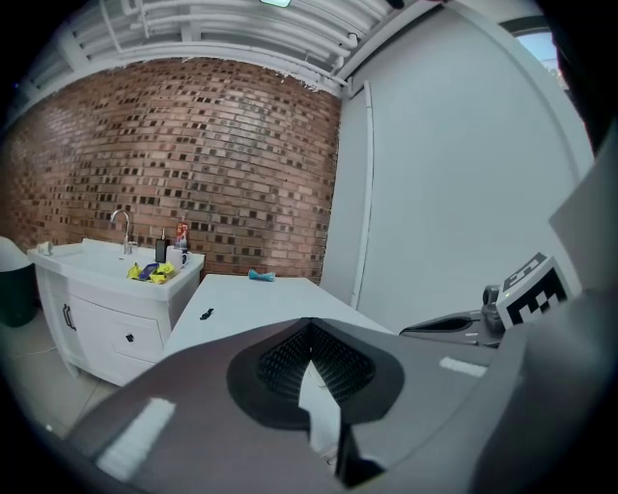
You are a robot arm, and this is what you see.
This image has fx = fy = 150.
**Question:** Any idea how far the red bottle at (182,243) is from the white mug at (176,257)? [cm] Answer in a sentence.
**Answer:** The segment joining the red bottle at (182,243) and the white mug at (176,257) has a length of 11.4 centimeters.

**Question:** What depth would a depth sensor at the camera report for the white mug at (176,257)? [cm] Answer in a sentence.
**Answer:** The camera is separated from the white mug at (176,257) by 56.8 centimeters.

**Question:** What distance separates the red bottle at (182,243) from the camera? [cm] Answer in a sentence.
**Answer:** From the viewpoint of this photo, the red bottle at (182,243) is 64.9 centimeters away.

